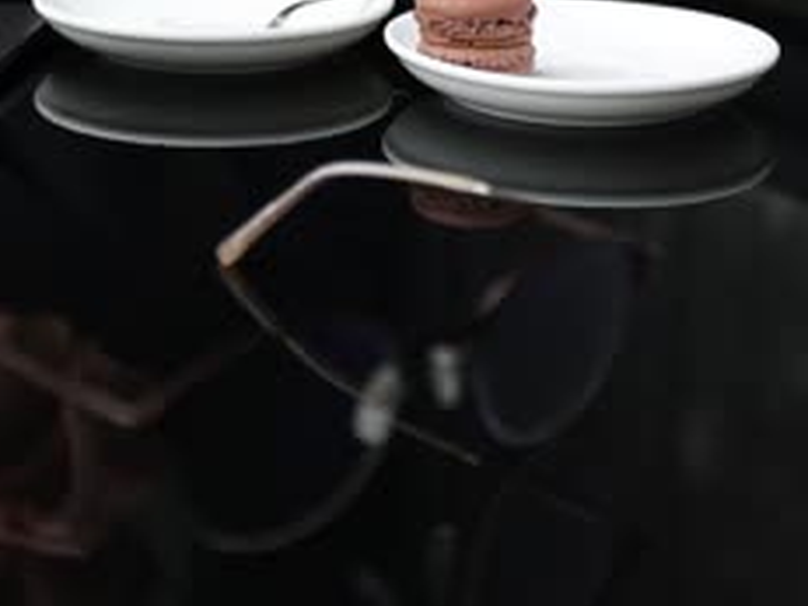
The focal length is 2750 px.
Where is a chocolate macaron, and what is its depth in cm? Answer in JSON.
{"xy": [477, 22], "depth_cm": 101.2}
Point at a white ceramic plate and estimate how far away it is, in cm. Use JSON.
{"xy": [606, 64], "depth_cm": 105.3}
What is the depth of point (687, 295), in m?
0.896
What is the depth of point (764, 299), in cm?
89.1
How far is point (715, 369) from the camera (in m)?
0.859
